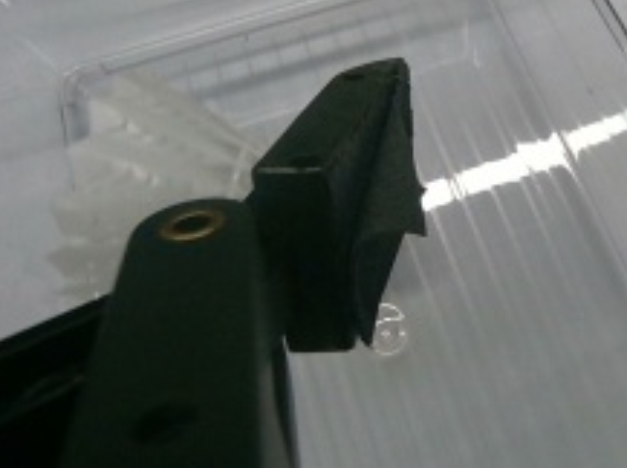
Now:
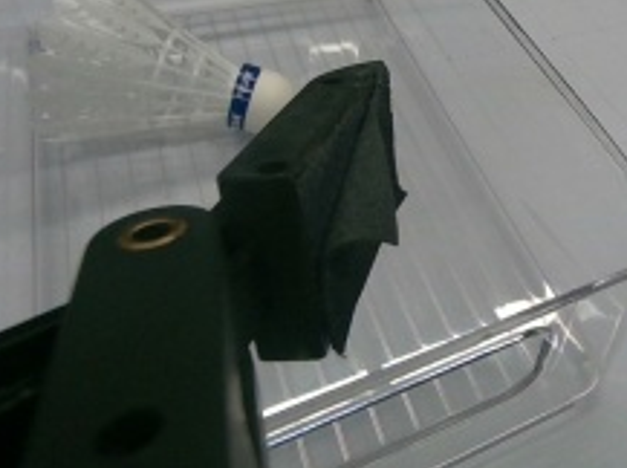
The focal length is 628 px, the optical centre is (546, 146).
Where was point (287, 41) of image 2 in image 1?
hidden
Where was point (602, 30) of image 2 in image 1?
out of view
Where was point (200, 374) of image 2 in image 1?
on the gripper
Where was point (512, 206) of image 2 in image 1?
out of view
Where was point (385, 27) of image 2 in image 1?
[500, 37]
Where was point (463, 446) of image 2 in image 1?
out of view
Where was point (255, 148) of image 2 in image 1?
on the gripper
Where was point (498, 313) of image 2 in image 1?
out of view
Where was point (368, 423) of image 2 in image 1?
out of view
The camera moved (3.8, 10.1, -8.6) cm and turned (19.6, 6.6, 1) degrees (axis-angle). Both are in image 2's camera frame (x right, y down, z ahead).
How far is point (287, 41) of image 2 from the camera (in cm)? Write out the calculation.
Match in image 1: hidden, so can't triangulate
Depth ≈ 29.8 cm
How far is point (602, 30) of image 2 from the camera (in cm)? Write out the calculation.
Match in image 1: out of view, so can't triangulate
Depth ≈ 34.8 cm
